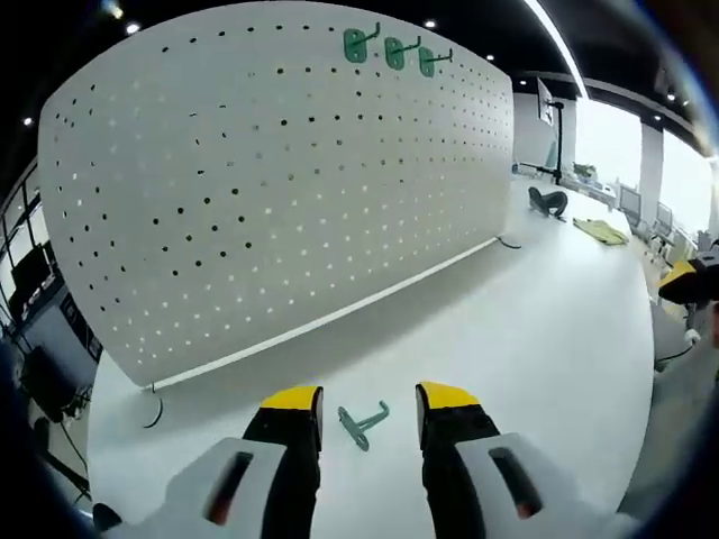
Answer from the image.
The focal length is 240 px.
The spot at pixel column 448, row 295 is at a depth of 32.3 cm.
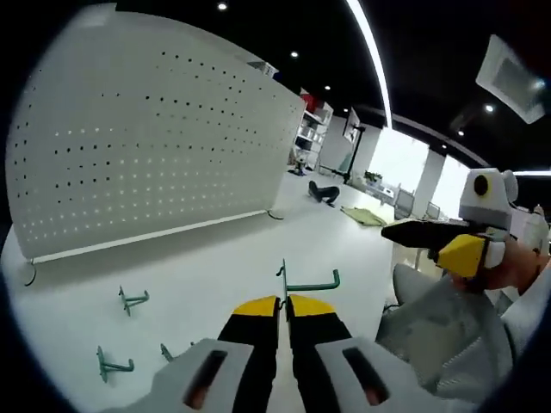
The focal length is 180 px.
The spot at pixel column 264, row 229 is at a depth of 47.8 cm.
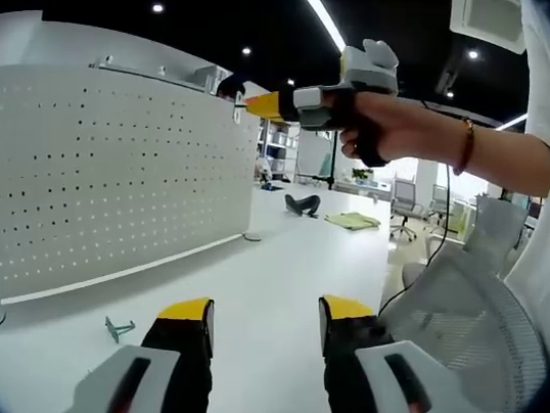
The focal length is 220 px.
The spot at pixel column 156, row 45 is at a depth of 205.1 cm.
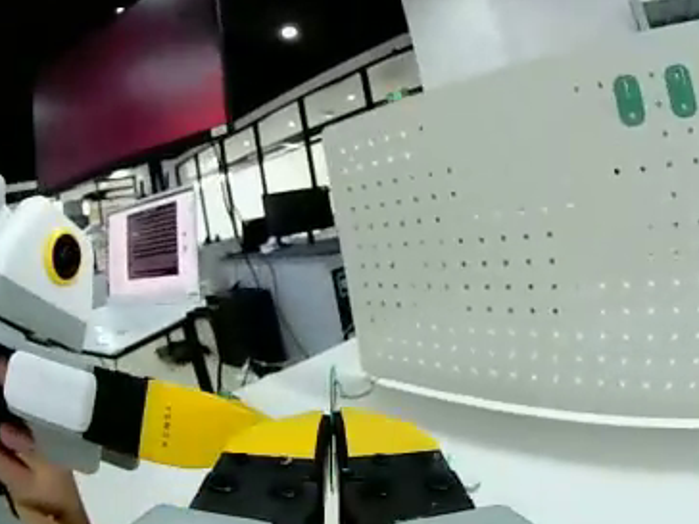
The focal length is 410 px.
The spot at pixel column 191, row 231 is at a depth of 77.7 cm.
